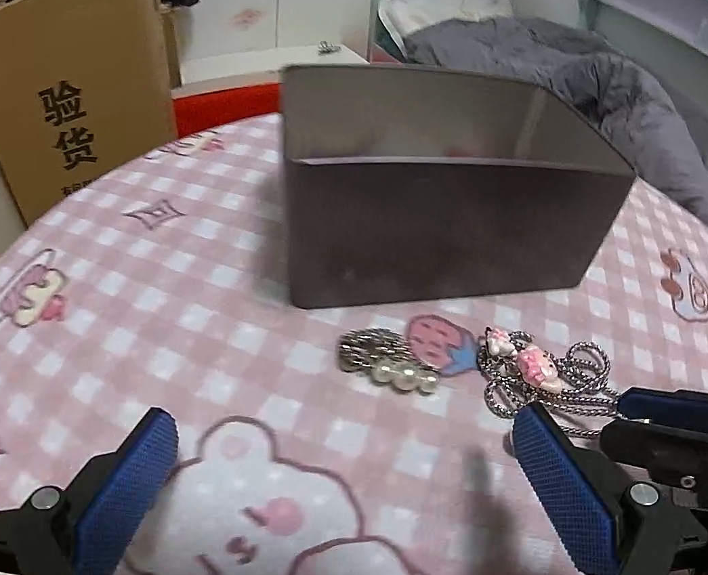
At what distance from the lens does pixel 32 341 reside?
14.4 centimetres

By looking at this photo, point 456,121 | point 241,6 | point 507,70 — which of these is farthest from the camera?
point 241,6

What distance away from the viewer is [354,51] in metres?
1.40

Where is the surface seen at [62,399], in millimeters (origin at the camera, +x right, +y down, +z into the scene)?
(-112, 43, 129)

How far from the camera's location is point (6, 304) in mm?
154

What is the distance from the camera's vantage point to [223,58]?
1.33 metres

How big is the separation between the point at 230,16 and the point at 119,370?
157.9cm

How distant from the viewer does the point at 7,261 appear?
6.80 inches

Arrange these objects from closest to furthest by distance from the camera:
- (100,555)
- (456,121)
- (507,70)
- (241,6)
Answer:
(100,555)
(456,121)
(507,70)
(241,6)

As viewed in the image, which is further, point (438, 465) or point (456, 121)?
point (456, 121)

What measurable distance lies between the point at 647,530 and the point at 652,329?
0.16 m

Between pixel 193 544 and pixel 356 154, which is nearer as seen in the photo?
pixel 193 544

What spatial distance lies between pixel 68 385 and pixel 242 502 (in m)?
0.09

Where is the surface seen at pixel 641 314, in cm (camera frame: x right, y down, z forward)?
(14.9, 1.4, 18.0)

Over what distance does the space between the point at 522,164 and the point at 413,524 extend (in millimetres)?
123

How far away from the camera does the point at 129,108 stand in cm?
78.4

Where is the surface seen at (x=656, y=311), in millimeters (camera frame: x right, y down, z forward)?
(163, 13, 182)

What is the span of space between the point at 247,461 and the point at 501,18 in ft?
5.58

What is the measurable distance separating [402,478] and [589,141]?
17.0 centimetres

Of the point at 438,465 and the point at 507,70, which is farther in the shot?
the point at 507,70

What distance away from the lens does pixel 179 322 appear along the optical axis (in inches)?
6.26

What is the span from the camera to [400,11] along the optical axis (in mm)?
1342

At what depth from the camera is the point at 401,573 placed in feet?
0.34
